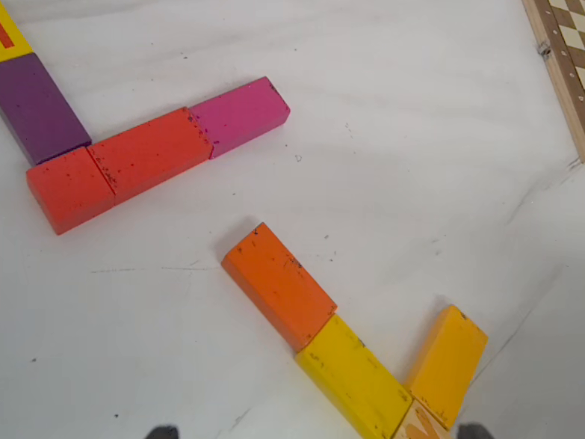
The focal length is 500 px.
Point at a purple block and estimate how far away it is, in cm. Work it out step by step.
Position in the image: (35, 110)
Edge pixels: (5, 60), (62, 153)
Span in pixels = sqrt((62 - 5)^2 + (153 - 60)^2) = 109 px
Physical span: about 5.8 cm
Distance from the camera = focal length * physical span / span in pixels = 500 * 5.8 / 109 = 26.6 cm
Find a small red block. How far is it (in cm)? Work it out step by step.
Position in the image: (69, 188)
Edge pixels: (54, 159), (88, 219)
Span in pixels = sqrt((88 - 54)^2 + (219 - 159)^2) = 69 px
Physical span: about 3.3 cm
Distance from the camera = focal length * physical span / span in pixels = 500 * 3.3 / 69 = 23.9 cm
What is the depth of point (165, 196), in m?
0.277
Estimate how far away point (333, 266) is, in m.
0.297
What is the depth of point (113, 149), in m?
0.261
